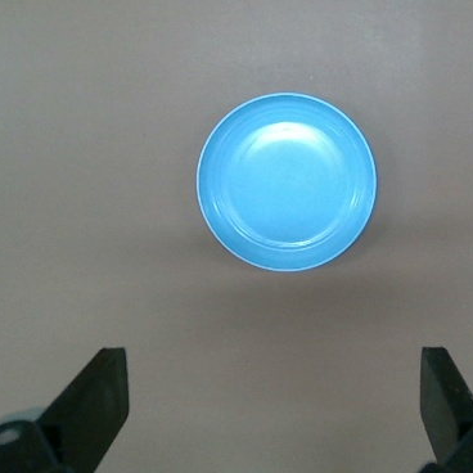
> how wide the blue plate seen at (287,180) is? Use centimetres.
20 centimetres
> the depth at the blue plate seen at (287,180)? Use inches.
22 inches
